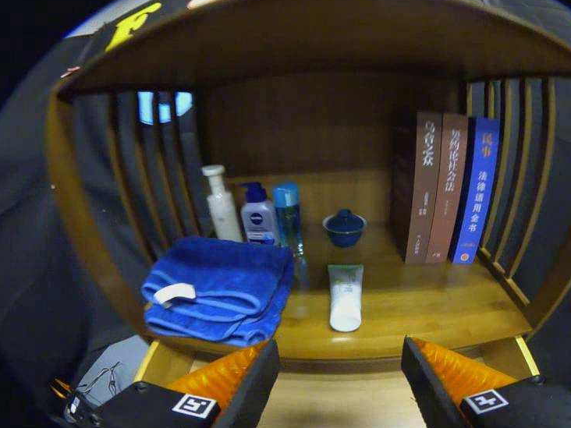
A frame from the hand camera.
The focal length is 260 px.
the surface at (193, 227) distance to camera = 48.0 cm
the surface at (452, 371) depth = 7.2 cm
distance camera to the surface at (398, 181) = 40.8 cm
sensor-to-surface at (306, 402) distance = 26.5 cm
line length the surface at (452, 371) to the surface at (336, 259) = 34.0 cm
straight-line distance the surface at (398, 181) to the surface at (351, 248) = 16.2 cm
estimated depth of the surface at (336, 259) = 41.1 cm
the surface at (295, 98) depth value = 45.8 cm
